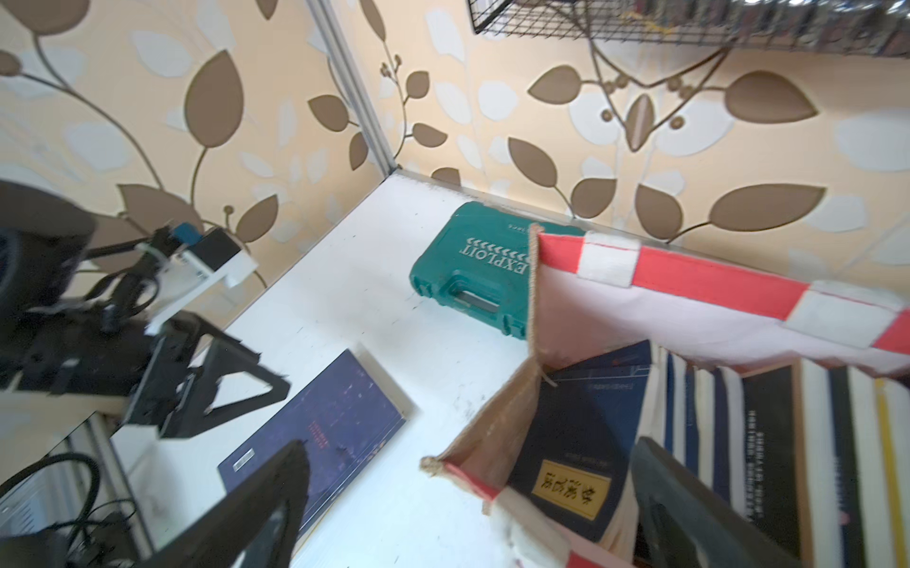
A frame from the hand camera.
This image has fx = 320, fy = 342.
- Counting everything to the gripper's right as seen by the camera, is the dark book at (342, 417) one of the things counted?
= no
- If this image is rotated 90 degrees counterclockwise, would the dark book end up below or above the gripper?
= below
